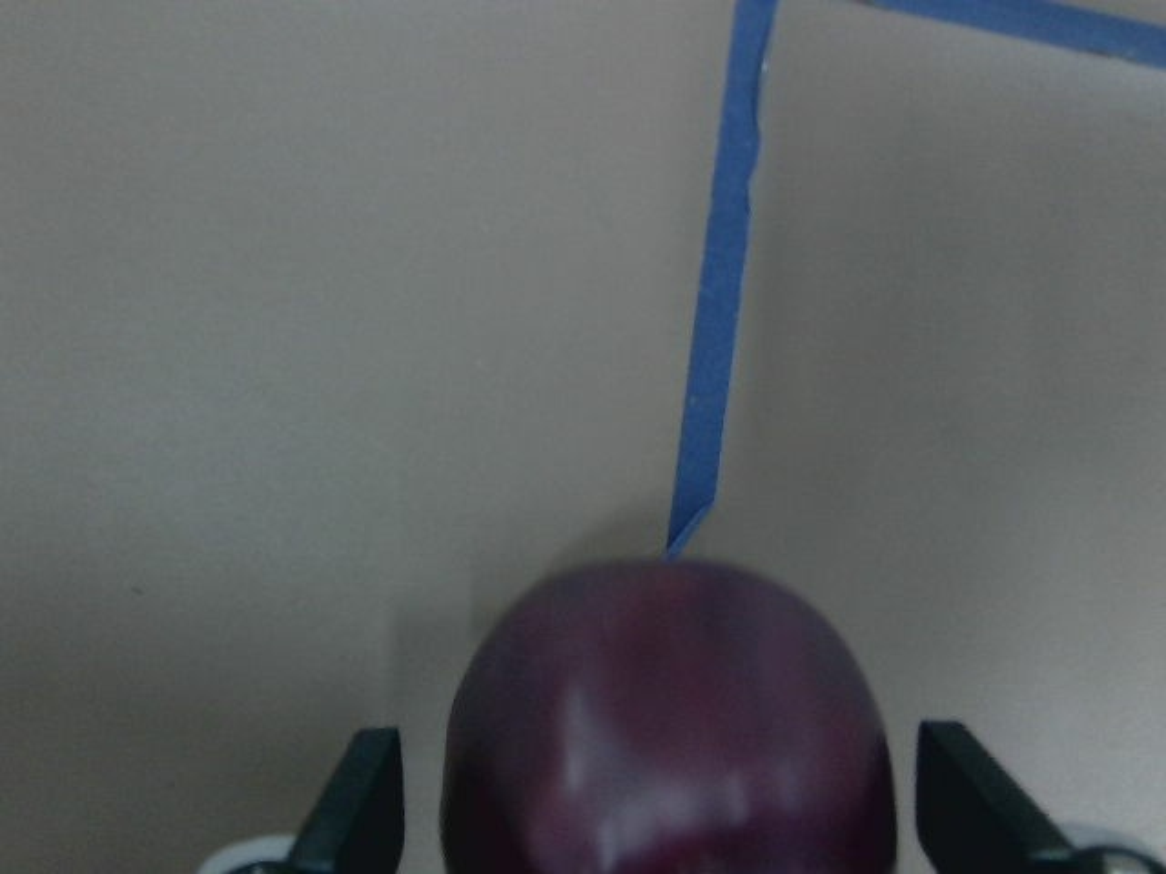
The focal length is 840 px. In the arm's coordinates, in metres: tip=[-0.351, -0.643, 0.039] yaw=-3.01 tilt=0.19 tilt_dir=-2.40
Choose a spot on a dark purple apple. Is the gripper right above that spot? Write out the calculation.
Dark purple apple: pixel (658, 718)
Spot straight below the gripper: (653, 743)
Offset right in the picture ≈ -0.001 m
Offset up in the picture ≈ 0.007 m
Picture right, in the arm's axes = (cos(yaw), sin(yaw)) = (cos(-3.01), sin(-3.01)) = (-0.991, -0.131)
Picture up, in the arm's axes = (-sin(yaw), cos(yaw)) = (0.131, -0.991)
Move = offset right × picture right + offset up × picture up = -0.001 × (-0.991, -0.131) + 0.007 × (0.131, -0.991) = (0.002, -0.007) m
New position = tip + move = (-0.351, -0.643) + (0.002, -0.007) = (-0.349, -0.650) m
Distance to move = √(0.002² + (-0.007)²) = 0.007 m
Lined up (within 0.02 m)? 0.007 < 0.02, so yes
